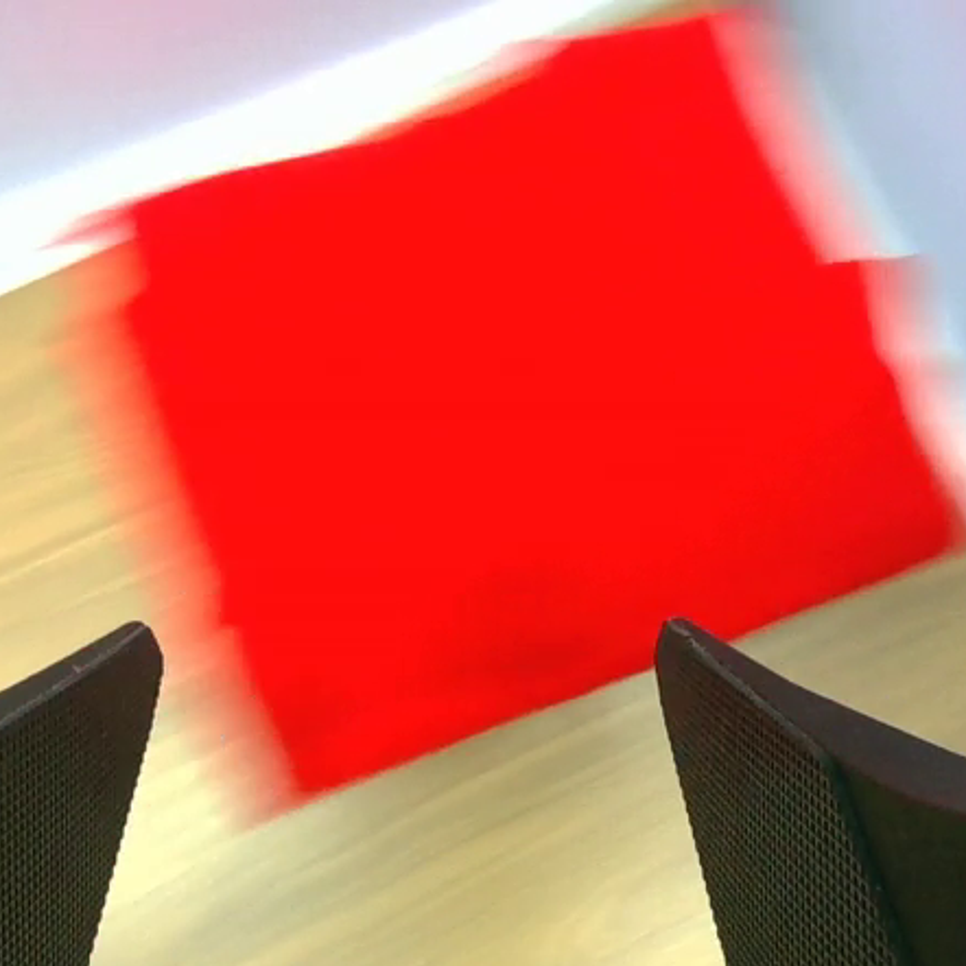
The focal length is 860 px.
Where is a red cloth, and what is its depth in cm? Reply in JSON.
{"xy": [514, 377], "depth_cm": 30.9}
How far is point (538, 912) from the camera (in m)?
0.282
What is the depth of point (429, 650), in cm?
29.7
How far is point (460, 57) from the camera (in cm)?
33.1
